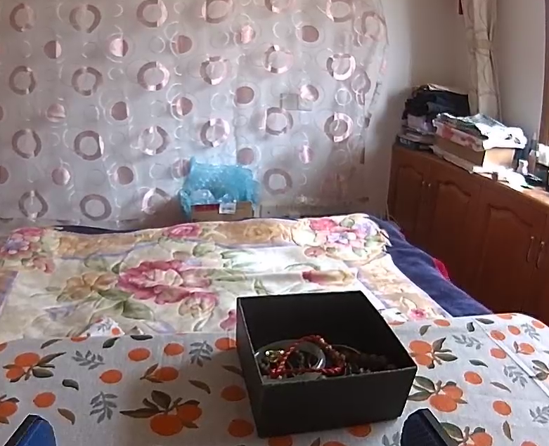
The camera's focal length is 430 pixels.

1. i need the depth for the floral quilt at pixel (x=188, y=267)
1.25 metres
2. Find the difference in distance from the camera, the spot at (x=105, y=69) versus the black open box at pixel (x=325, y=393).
1.57 metres
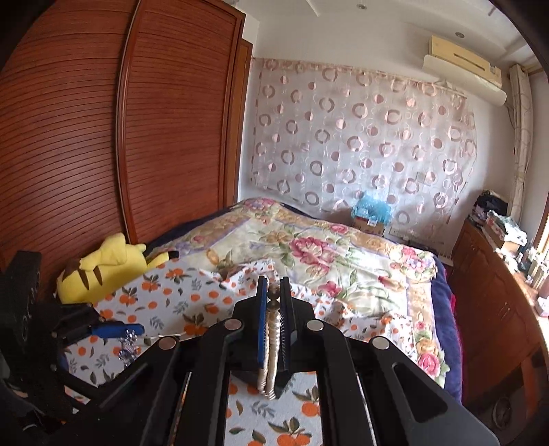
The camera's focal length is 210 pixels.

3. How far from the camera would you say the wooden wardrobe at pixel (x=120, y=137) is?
0.63 metres
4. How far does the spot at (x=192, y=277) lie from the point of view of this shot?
0.46 metres
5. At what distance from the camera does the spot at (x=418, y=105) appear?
1.28 metres
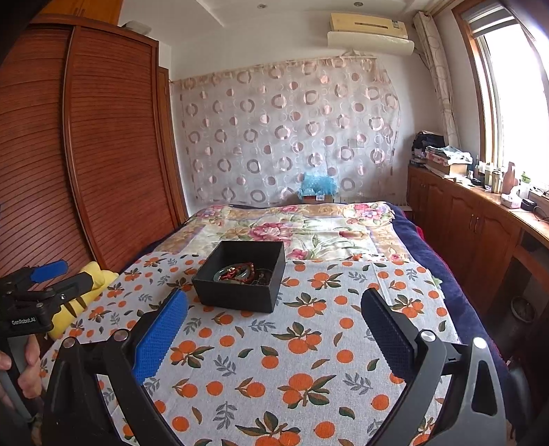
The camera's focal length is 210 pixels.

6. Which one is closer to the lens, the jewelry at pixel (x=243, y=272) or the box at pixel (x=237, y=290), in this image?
the box
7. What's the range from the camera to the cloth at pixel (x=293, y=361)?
0.22 metres
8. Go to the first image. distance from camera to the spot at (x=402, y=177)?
2.30 metres
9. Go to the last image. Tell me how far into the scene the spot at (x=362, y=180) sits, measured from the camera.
1.99 metres
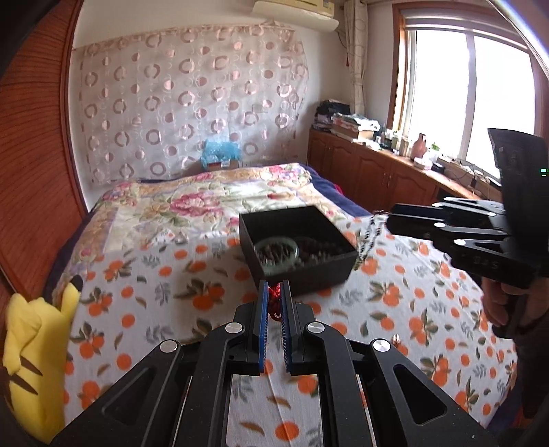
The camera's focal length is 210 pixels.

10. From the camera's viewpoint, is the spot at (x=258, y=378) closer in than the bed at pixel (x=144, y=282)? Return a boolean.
true
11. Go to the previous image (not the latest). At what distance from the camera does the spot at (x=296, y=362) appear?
0.22 metres
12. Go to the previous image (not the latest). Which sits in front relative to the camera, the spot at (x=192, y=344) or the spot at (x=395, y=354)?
the spot at (x=395, y=354)
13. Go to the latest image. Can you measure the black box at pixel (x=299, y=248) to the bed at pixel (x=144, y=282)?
0.23 metres
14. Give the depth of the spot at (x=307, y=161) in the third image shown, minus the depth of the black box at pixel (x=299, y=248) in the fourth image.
1.75 metres
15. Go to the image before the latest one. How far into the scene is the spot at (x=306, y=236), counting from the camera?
1.13 metres
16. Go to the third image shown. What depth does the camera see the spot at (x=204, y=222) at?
1.37 metres
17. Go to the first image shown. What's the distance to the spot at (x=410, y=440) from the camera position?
0.10 metres
